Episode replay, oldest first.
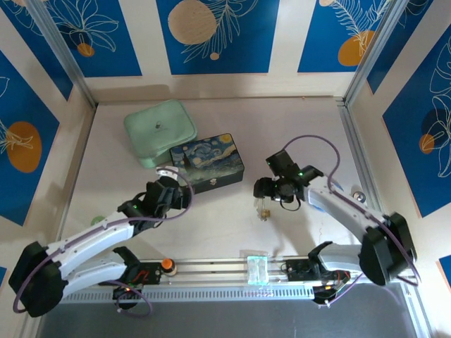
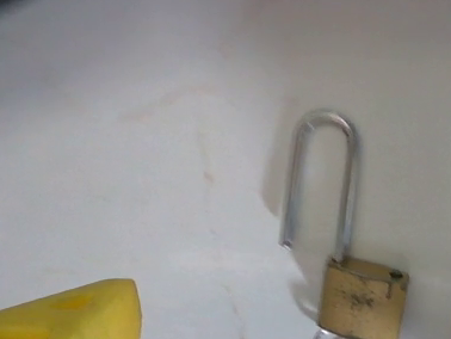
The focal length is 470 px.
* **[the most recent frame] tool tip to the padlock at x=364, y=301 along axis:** 0.052 m
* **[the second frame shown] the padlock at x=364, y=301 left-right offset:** 0.024 m to the right
